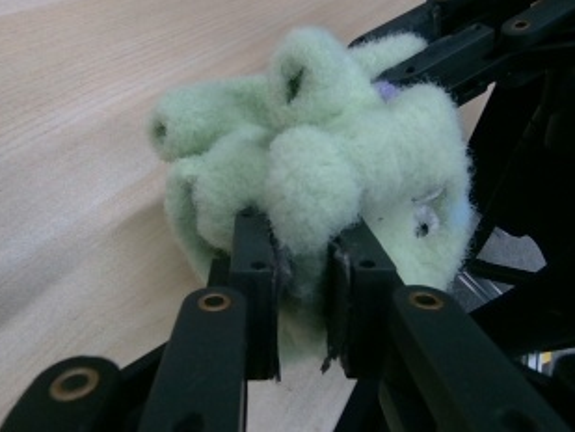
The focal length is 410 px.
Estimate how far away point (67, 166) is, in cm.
13.6
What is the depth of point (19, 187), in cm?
12.5
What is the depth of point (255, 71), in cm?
20.6
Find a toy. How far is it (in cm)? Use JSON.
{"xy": [304, 142], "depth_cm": 8.6}
